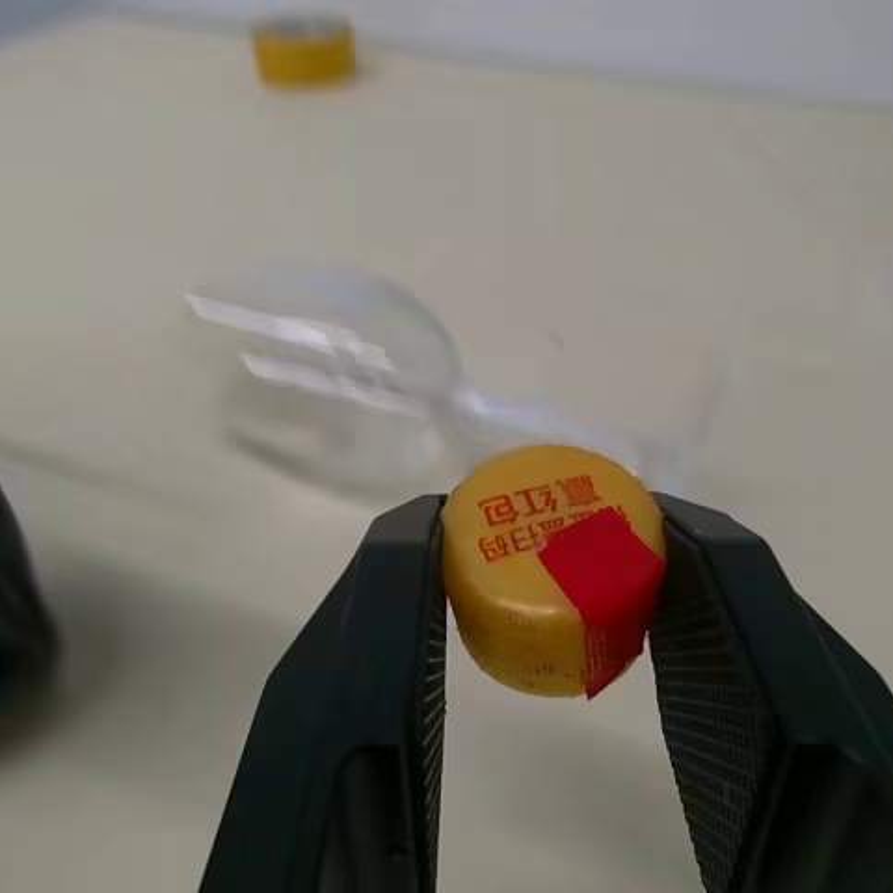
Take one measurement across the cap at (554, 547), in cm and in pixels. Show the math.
Physical size ≈ 3.0 cm
Opposite edges: (554, 445), (554, 696)
Size in pixels = 696 − 445 = 251 px
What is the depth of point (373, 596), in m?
0.071
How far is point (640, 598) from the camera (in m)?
0.079
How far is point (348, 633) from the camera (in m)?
0.067
